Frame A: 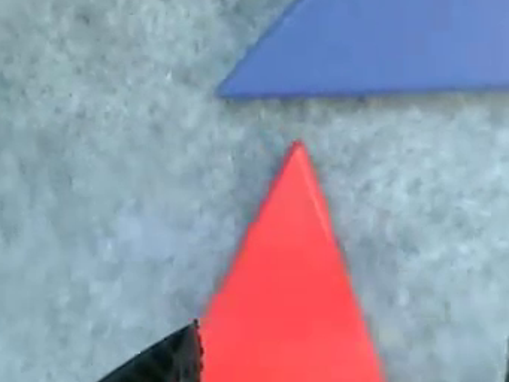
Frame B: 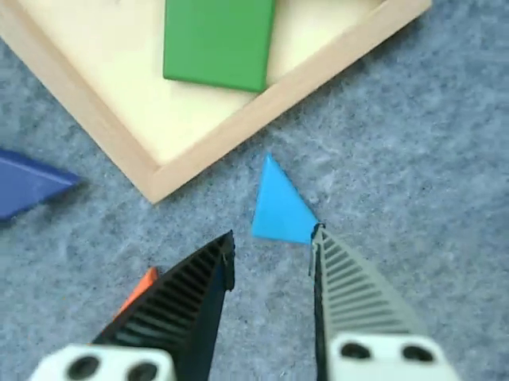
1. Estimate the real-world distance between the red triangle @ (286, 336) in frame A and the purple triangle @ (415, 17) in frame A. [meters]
0.068 m
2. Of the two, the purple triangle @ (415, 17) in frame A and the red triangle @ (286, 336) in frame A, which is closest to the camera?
the purple triangle
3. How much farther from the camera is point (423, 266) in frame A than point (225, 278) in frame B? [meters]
0.021 m
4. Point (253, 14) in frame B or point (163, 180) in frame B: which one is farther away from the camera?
point (163, 180) in frame B
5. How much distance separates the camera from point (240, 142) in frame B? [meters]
0.143 m
